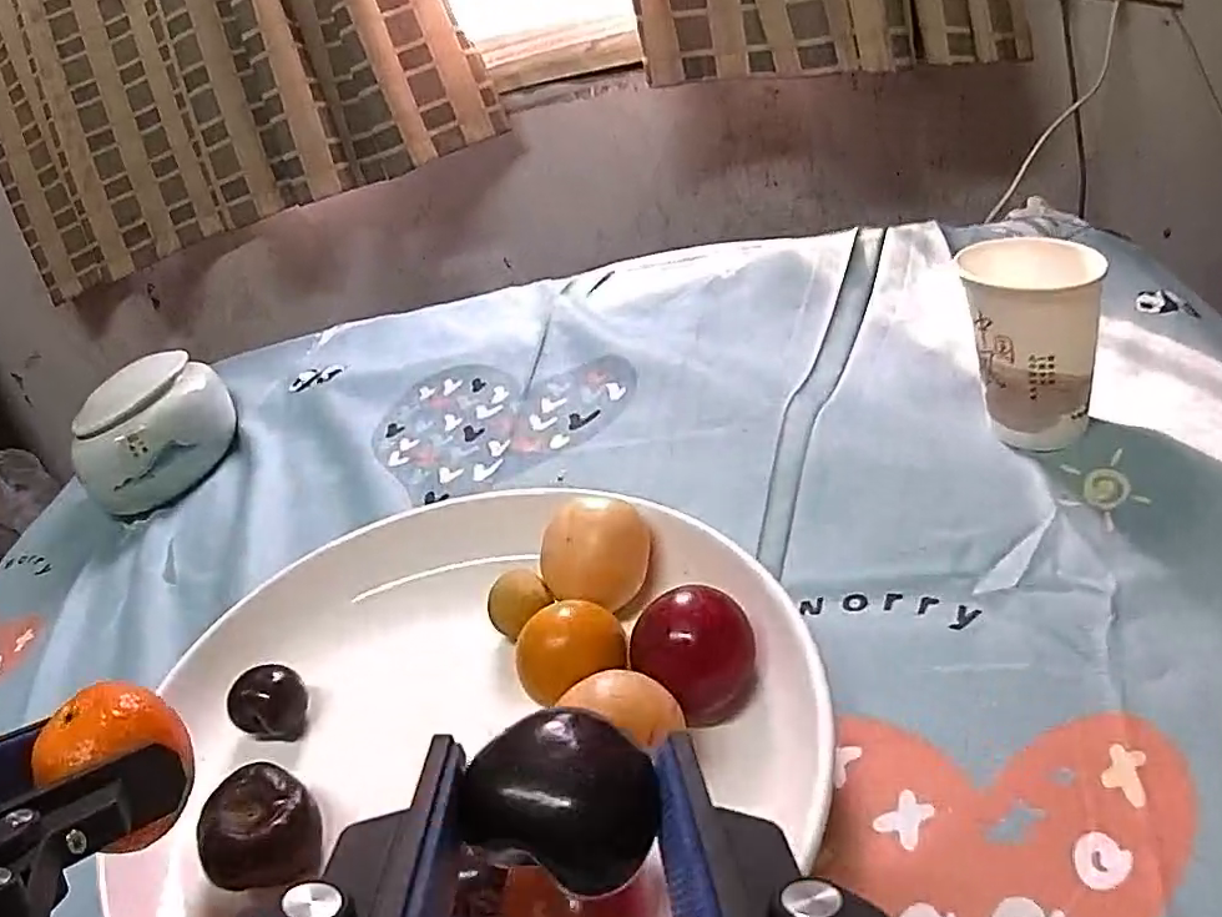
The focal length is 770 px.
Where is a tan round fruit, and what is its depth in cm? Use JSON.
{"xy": [599, 539], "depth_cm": 28.0}
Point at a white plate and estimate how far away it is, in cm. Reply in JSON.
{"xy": [377, 618], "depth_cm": 32.6}
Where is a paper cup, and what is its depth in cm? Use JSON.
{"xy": [1035, 291], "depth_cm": 25.1}
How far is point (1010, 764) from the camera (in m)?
0.20
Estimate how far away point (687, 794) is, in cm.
10.2
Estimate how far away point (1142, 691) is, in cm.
19.5
